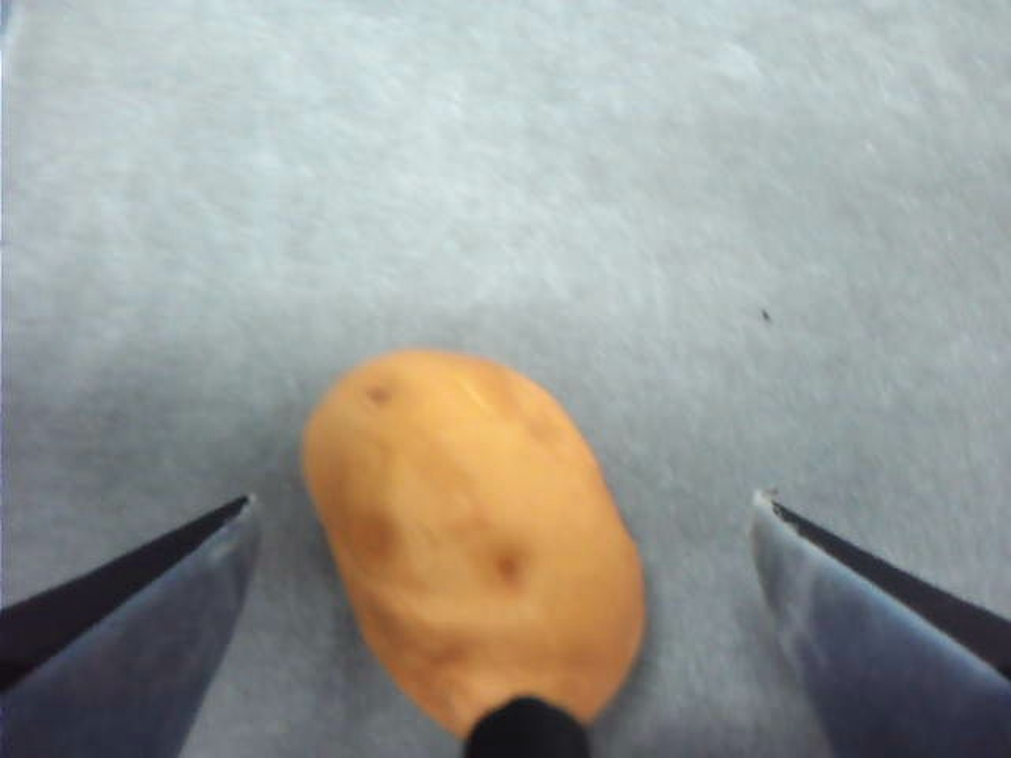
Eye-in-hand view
Operator: camera to the potato distance pls
Measure in cm.
Robot: 13.0 centimeters
Operator: camera to the bare desk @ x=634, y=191 distance pls
Measure in cm.
Robot: 24.1 centimeters
Operator: Looking at the potato, how wide is it? Measure in cm.
Robot: 5.7 centimeters
Operator: Calculate the distance from the bare desk to the potato @ x=474, y=547. Measure in cm.
Robot: 15.3 centimeters
